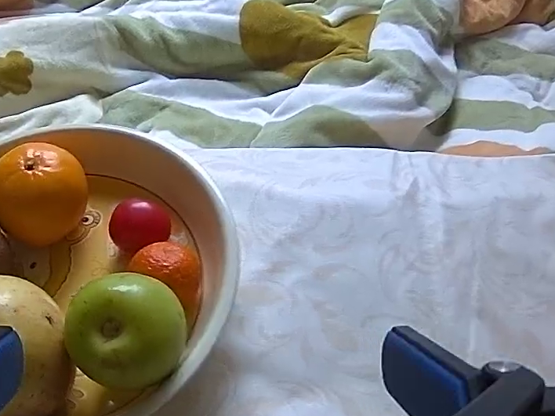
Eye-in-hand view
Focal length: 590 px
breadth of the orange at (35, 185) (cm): 5.3
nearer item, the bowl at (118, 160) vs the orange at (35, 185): orange
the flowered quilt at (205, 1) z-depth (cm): 72.9
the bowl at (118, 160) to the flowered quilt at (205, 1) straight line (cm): 45.6
